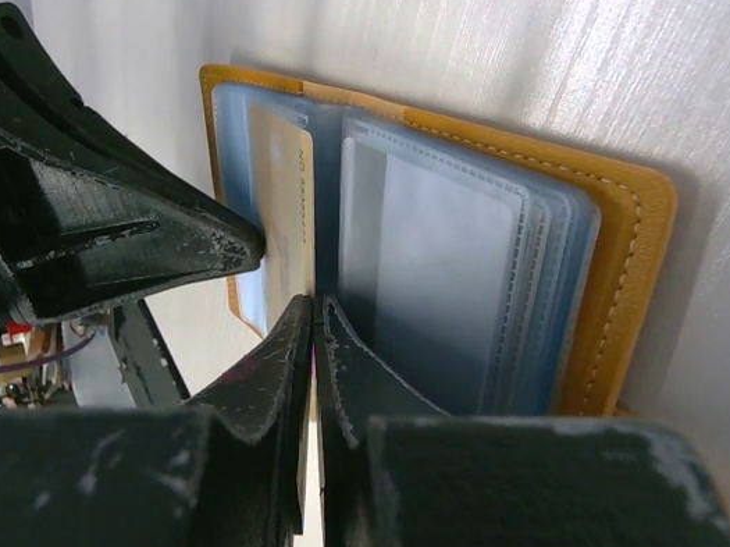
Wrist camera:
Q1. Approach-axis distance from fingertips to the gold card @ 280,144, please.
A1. The gold card @ 280,144: 3.1 cm.

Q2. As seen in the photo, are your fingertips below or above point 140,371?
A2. In the photo, the fingertips are above point 140,371.

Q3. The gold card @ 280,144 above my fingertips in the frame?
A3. Yes.

